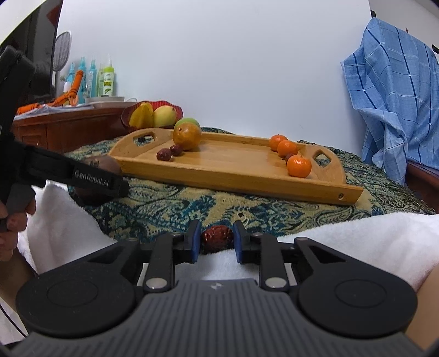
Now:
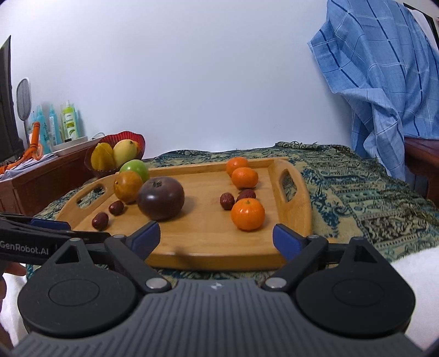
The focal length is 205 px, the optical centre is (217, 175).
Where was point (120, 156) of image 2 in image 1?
[161, 118]
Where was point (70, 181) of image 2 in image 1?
[102, 133]
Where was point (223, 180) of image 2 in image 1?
[265, 151]
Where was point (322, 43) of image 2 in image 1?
[352, 65]
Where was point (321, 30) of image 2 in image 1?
[354, 54]
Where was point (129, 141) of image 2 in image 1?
[172, 108]
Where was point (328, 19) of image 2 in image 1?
[362, 46]
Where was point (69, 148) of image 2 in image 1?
[106, 102]
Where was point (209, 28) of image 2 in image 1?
[258, 29]
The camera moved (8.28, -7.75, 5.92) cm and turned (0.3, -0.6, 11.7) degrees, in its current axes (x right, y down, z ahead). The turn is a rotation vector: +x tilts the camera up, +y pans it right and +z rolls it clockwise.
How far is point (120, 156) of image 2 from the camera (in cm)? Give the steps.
Same point in image 1: (161, 118)
Lens distortion: too large to triangulate
Depth: about 55.6 cm
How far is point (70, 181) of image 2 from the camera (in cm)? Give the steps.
Same point in image 1: (102, 133)
Lens distortion: too large to triangulate
Depth: about 56.3 cm
